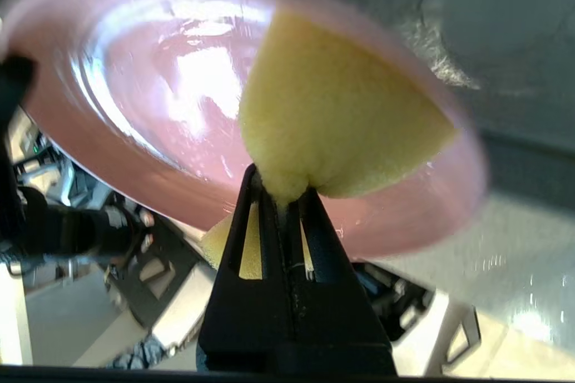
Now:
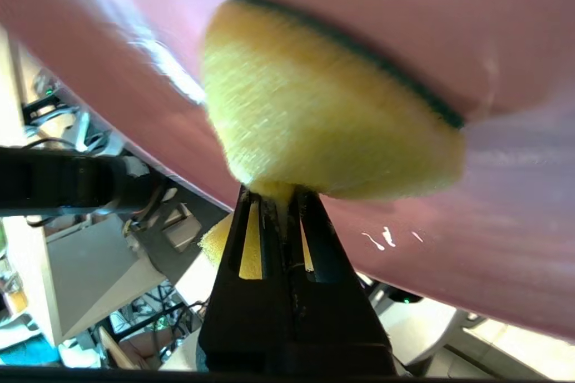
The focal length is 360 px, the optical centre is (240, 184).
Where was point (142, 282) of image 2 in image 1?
[124, 338]
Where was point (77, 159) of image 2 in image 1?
[61, 210]
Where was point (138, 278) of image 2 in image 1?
[120, 334]
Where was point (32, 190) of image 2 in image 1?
[18, 240]
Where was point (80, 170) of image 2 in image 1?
[63, 220]
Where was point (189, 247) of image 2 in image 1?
[165, 291]
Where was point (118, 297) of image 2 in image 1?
[99, 355]
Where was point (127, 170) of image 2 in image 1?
[107, 222]
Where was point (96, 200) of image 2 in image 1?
[77, 248]
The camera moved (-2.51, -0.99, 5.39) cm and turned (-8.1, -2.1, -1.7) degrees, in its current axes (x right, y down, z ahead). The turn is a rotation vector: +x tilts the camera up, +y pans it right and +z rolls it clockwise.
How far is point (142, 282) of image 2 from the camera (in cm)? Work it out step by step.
In image 1: (124, 338)
Lens distortion: small
Without the rotation = (124, 338) rotated by (8.1, 2.1, 1.7) degrees = (140, 277)
Parallax in y = 277 - 282 = -5 px, too small to triangulate
Depth by eye ≈ 188.2 cm
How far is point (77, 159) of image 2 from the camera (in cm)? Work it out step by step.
In image 1: (61, 210)
Lens distortion: small
Without the rotation = (61, 210) rotated by (8.1, 2.1, 1.7) degrees = (77, 154)
Parallax in y = 154 - 159 = -5 px, too small to triangulate
Depth by eye ≈ 44.7 cm
